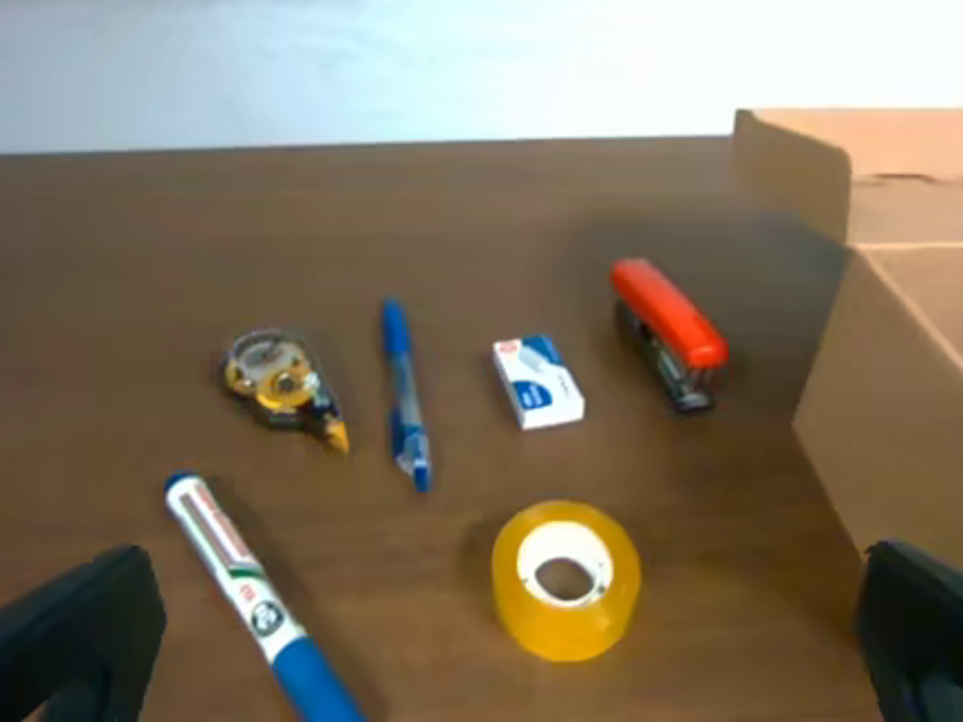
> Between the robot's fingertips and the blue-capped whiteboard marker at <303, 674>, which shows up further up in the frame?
the robot's fingertips
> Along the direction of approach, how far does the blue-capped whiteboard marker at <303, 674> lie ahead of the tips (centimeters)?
8.9 cm
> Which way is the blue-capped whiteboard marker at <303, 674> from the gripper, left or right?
left
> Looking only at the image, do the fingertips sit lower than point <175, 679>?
no
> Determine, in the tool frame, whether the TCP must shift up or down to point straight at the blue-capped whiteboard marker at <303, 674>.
down
